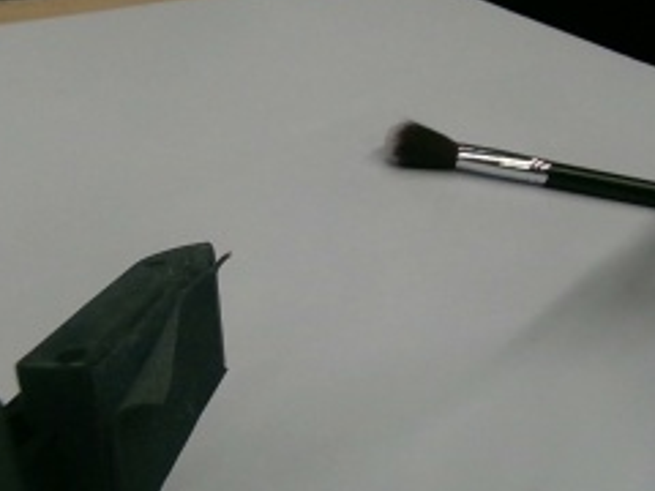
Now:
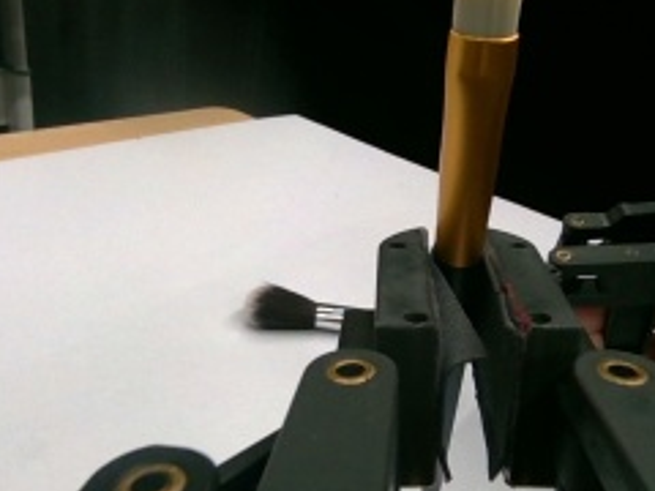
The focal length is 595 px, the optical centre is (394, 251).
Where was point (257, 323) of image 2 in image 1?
[397, 159]
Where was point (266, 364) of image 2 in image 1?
[409, 198]
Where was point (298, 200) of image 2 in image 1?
[424, 51]
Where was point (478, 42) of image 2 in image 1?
moved
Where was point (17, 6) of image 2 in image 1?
out of view
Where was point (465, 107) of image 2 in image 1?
moved
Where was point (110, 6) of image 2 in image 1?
out of view
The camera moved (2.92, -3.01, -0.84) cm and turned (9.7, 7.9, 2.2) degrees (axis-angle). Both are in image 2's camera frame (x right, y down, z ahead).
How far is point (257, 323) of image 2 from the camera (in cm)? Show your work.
Match in image 1: (397, 159)
Lens distortion: small
With the camera's turn undone = (397, 159) rotated by (-9.7, -7.9, -2.2) degrees = (313, 262)
Parallax in y = 262 - 323 = -61 px
Pixels from centre = 262 - 251 = 11 px
Depth = (focal length * move down - pixels from centre * move ahead) / parallax = (595 * (-3.01) - 11 * (-0.84)) / (-61) = (-1790.95 - (-9.24)) / (-61) = -1781.71 / (-61) = 29.2 cm
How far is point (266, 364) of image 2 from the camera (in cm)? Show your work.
Match in image 1: (409, 198)
Lens distortion: small
With the camera's turn undone = (409, 198) rotated by (-9.7, -7.9, -2.2) degrees = (326, 300)
Parallax in y = 300 - 364 = -64 px
Pixels from centre = 300 - 251 = 49 px
Depth = (focal length * move down - pixels from centre * move ahead) / parallax = (595 * (-3.01) - 49 * (-0.84)) / (-64) = (-1790.95 - (-41.16)) / (-64) = -1749.79 / (-64) = 27.3 cm
